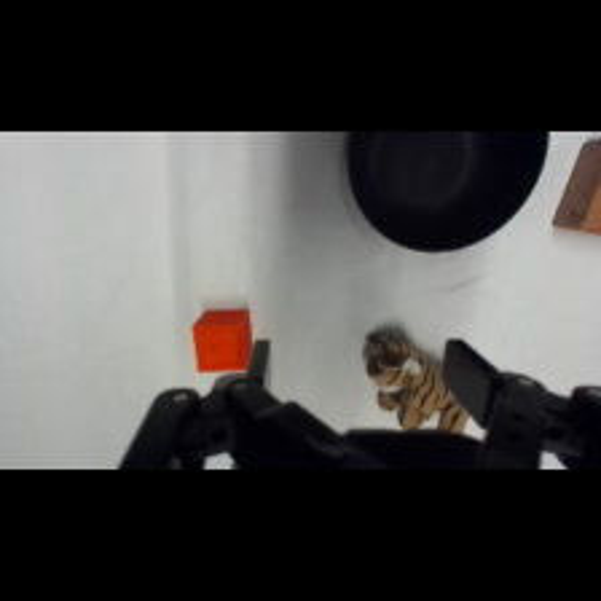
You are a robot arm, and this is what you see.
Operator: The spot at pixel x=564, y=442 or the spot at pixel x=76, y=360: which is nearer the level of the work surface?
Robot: the spot at pixel x=76, y=360
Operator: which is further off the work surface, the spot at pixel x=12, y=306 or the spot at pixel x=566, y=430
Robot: the spot at pixel x=566, y=430
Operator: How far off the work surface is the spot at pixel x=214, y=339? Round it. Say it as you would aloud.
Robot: five centimetres
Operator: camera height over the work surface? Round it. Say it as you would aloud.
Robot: thirty-eight centimetres
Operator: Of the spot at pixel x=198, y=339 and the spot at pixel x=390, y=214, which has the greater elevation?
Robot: the spot at pixel x=198, y=339
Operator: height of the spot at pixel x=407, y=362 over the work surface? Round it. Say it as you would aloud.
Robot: six centimetres
